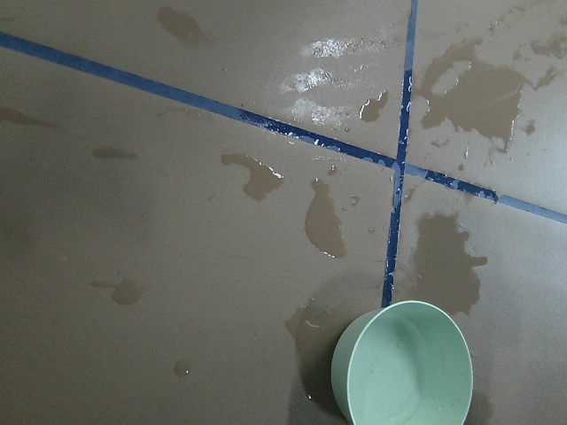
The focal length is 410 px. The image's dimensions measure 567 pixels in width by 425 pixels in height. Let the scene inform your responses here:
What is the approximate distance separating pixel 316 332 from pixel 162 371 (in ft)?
0.400

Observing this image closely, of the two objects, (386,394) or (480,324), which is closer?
(386,394)

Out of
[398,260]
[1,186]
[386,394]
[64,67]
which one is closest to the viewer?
[1,186]

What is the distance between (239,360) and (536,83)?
45.7 cm

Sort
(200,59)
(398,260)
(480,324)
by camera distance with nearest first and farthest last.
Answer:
(200,59), (398,260), (480,324)

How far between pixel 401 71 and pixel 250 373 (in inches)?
12.21

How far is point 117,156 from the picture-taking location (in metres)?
0.291

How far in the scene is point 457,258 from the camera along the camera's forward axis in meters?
0.402

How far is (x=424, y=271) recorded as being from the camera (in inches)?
15.14

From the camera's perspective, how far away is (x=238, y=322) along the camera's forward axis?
0.311m

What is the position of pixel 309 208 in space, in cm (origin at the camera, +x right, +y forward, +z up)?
(2.2, 34.6, 0.5)

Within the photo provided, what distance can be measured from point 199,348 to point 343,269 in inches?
5.25

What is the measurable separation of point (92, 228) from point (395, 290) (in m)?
0.254

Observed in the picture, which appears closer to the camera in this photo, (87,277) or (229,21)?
(87,277)

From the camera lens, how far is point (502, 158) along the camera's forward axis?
17.46 inches

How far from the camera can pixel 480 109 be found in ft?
1.443

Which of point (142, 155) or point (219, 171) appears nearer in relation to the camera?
point (142, 155)

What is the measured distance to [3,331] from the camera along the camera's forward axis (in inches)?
9.96

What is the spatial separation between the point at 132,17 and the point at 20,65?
0.085m

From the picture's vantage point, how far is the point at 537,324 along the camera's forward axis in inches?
17.04

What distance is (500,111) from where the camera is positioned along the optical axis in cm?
45.2

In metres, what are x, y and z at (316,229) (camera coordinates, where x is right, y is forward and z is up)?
(0.028, 0.346, -0.012)

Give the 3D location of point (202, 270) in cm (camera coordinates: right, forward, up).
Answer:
(-6.0, 30.5, -4.1)
